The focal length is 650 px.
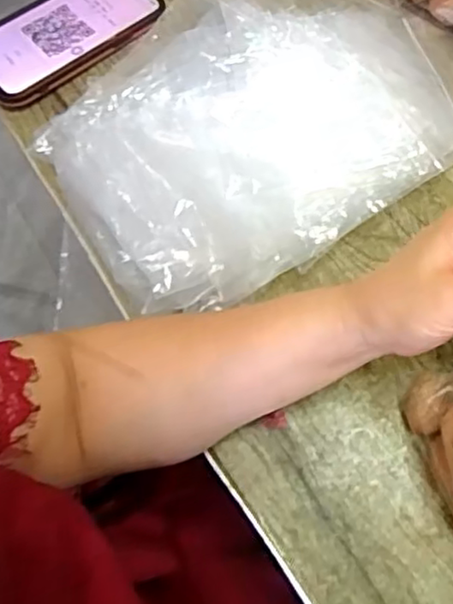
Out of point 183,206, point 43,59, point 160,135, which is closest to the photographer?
point 183,206

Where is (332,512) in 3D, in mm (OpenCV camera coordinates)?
(67, 123, 429)

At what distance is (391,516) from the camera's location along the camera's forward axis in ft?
1.39

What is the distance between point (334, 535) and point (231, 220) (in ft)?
0.67

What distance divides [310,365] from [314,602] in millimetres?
138

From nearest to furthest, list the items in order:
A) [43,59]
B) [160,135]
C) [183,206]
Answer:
[183,206] < [160,135] < [43,59]

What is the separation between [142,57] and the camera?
1.623ft

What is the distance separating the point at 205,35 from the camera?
19.24 inches

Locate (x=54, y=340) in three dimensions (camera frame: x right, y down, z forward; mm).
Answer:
(-97, 17, 416)

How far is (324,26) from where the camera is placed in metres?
0.49

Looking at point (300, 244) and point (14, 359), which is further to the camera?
point (300, 244)

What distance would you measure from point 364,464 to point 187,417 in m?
0.12

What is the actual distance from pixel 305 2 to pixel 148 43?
0.484 ft

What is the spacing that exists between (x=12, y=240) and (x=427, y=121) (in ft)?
3.00

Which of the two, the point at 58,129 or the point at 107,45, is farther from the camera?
the point at 107,45

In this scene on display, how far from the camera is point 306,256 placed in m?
0.45

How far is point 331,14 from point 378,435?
1.068 feet

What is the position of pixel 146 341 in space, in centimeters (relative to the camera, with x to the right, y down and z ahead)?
(-4.4, 1.9, 40.9)

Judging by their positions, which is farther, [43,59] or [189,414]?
[43,59]

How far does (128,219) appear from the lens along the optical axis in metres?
0.45

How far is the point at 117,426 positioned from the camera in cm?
40.0

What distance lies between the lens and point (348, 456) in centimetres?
43.6

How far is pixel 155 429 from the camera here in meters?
0.40
